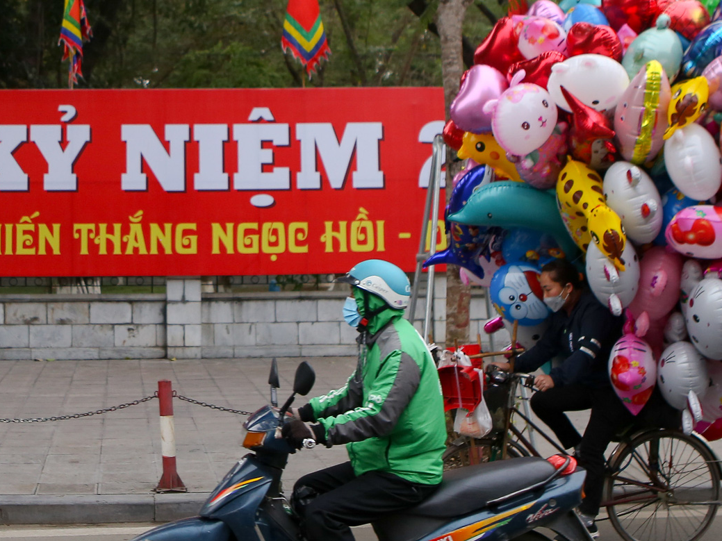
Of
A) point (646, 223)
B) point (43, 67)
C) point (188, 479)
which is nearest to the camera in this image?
point (646, 223)

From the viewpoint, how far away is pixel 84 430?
10.6 meters

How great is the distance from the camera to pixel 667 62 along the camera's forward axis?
6585mm

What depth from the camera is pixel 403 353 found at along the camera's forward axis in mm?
4669

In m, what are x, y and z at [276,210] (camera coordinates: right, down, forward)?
(-1.21, -0.87, 16.39)

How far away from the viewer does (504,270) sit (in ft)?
23.5

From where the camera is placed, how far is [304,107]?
54.1 ft

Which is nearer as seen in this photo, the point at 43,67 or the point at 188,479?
the point at 188,479

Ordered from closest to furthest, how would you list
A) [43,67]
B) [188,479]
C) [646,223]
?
[646,223] < [188,479] < [43,67]

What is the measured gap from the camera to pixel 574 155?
6659 millimetres

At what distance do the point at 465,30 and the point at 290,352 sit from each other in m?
17.2

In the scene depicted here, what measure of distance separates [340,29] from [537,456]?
27106 millimetres

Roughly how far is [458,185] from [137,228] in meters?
9.39

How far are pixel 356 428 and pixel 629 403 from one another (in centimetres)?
257

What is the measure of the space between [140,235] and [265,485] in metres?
11.9

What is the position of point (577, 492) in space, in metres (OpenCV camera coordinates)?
(0.89, 0.92, 4.89)

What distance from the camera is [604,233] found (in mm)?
6270

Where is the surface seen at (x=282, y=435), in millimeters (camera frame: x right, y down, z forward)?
(-311, 651, 4524)

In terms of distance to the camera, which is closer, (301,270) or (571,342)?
(571,342)

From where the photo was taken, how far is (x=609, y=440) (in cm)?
680

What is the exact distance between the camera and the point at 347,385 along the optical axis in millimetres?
4974

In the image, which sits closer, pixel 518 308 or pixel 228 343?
pixel 518 308

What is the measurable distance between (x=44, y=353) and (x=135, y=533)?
9.11 metres
